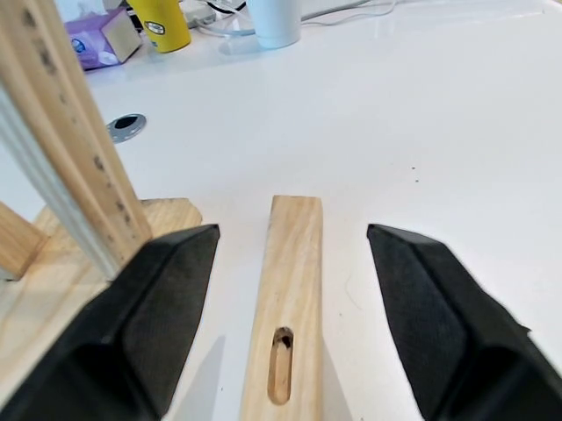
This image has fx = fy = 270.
Length of the straight line joining the spot at pixel 70,304 and the spot at pixel 536,267?
1. 28 cm
2. 55 cm
3. 14 cm
4. 107 cm
=> 1
Is it the spot at pixel 65,305 or the spot at pixel 338,149 that's farther from the camera?
1. the spot at pixel 338,149
2. the spot at pixel 65,305
=> 1
How far is the spot at pixel 217,235 from me, looking through this camera?
1. 6 cm
2. 10 cm
3. 2 cm
4. 4 cm
=> 2
